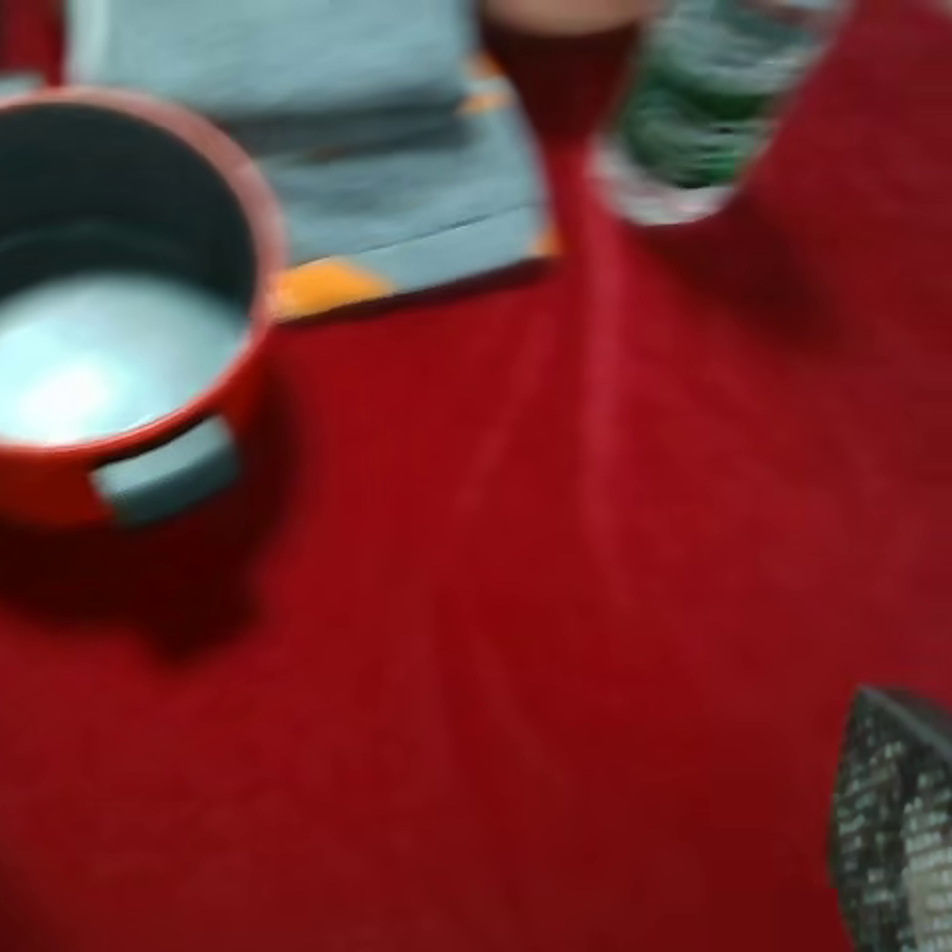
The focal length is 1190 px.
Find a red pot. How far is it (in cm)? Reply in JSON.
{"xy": [76, 193], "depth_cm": 47.2}
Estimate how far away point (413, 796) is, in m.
0.411
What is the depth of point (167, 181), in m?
0.460
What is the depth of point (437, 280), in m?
0.492
